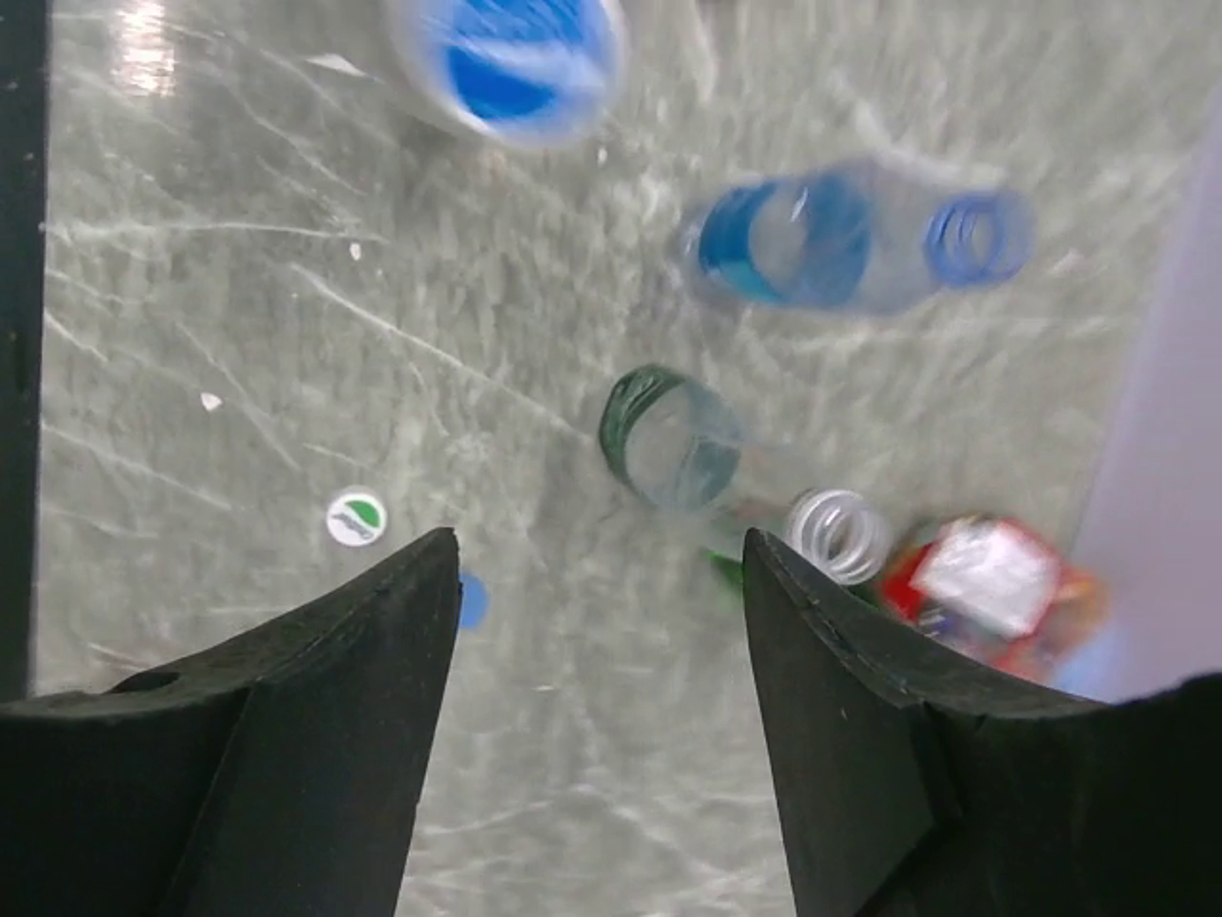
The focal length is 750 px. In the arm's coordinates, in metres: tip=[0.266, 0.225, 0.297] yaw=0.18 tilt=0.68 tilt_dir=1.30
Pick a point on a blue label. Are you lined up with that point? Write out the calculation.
Blue label: at (531, 65)
Going straight down, the gripper lands at: (449, 354)
Offset right in the picture ≈ -0.013 m, ignoring height (the point only appears right of the landing spot because of the viewpoint)
Offset up in the picture ≈ 0.084 m
Picture right, in the arm's axes = (cos(yaw), sin(yaw)) = (cos(0.18), sin(0.18)) = (0.984, 0.179)
Picture up, in the arm's axes = (-sin(yaw), cos(yaw)) = (-0.179, 0.984)
Move = offset right × picture right + offset up × picture up = -0.013 × (0.984, 0.179) + 0.084 × (-0.179, 0.984) = (-0.028, 0.080) m
New position = tip + move = (0.266, 0.225) + (-0.028, 0.080) = (0.238, 0.305) m
Length of the move = √((-0.028)² + 0.080²) = 0.085 m
Lined up (within 0.02 m)? 0.085 ≥ 0.02, so no
